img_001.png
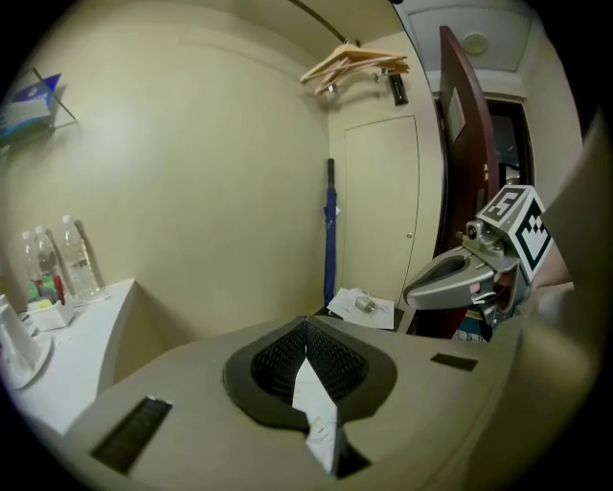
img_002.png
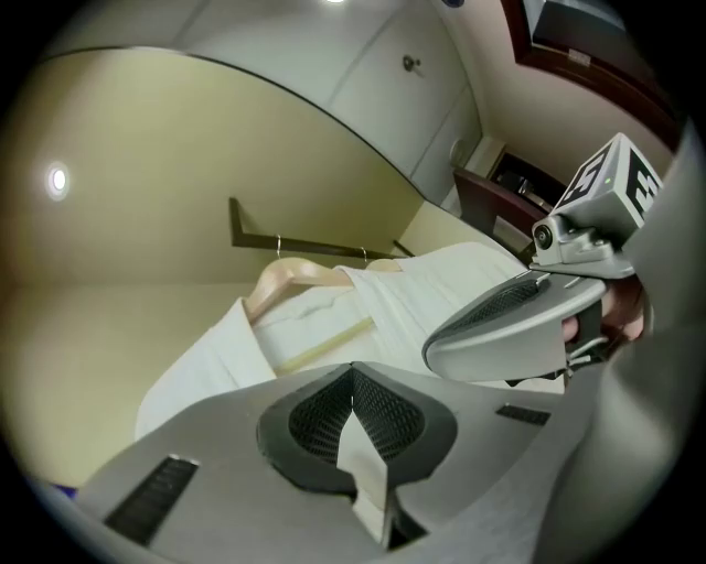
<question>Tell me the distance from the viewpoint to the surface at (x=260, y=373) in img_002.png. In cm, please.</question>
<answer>11.9</answer>
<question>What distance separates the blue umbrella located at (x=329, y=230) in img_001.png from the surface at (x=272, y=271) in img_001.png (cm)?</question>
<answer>36.5</answer>
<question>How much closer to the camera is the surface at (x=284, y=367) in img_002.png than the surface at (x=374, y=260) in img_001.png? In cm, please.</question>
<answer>56.3</answer>
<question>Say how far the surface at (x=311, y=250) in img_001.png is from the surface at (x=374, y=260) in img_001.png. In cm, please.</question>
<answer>33.7</answer>
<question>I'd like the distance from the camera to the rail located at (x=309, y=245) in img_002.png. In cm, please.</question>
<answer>34.1</answer>
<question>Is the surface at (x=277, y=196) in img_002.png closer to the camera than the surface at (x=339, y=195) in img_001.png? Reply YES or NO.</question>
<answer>YES</answer>
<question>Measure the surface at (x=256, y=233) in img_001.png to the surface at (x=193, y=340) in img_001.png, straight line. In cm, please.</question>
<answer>48.7</answer>
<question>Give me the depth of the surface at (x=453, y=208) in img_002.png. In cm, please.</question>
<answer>104.8</answer>
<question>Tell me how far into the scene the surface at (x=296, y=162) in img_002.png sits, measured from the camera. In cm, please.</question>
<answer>37.2</answer>
